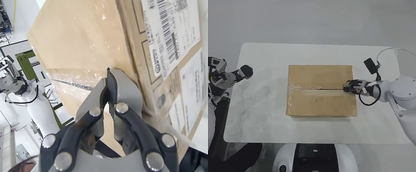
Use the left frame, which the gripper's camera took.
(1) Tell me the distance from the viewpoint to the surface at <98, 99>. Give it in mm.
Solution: Around 95 millimetres.
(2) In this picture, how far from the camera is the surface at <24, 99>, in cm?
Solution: I'd say 53.8 centimetres.
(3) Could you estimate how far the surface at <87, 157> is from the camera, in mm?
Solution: I'd estimate 60 millimetres.
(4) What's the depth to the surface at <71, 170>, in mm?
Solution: The surface at <71, 170> sits about 55 millimetres away.
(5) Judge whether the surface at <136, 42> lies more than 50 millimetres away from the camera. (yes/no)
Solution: Yes
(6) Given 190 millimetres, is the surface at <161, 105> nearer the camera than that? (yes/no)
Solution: Yes
